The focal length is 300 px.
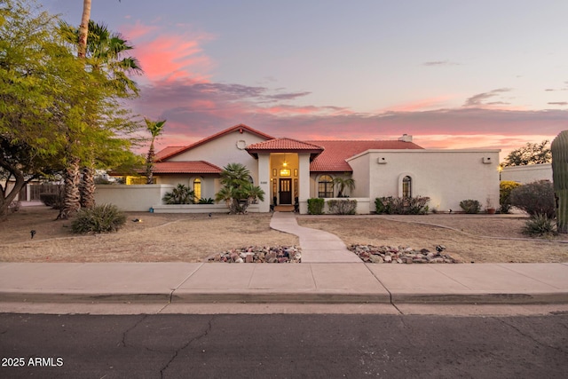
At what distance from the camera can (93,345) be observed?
12.2ft

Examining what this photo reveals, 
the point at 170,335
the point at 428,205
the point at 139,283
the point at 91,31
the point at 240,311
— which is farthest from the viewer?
the point at 428,205

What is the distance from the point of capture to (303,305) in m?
5.00

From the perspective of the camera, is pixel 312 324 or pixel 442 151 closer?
pixel 312 324

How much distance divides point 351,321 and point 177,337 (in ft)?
7.93

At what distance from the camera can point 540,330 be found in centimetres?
412

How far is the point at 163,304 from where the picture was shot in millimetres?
5051

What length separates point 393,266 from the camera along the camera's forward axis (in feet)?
22.5

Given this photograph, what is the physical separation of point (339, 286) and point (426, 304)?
1.46 m

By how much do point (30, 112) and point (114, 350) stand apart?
9.43 meters

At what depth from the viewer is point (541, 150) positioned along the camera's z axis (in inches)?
1913

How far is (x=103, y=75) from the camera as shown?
14.0 m

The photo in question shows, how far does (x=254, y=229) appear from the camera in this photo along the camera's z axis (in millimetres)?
13711

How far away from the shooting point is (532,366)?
3311 millimetres

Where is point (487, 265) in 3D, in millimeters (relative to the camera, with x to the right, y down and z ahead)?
(4693, 1758, 6938)

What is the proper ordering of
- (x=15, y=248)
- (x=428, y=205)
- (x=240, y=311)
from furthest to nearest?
(x=428, y=205) → (x=15, y=248) → (x=240, y=311)

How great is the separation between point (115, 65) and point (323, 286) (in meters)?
16.2

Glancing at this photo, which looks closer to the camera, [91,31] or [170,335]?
[170,335]

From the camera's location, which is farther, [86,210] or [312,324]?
[86,210]

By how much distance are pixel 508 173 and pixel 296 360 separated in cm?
3200

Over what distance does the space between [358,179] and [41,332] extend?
2240 cm

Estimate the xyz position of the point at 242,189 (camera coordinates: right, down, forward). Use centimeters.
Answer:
(-279, 0, 2033)

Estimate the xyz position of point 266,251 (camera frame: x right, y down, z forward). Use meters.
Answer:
(-0.49, 1.74, 8.45)
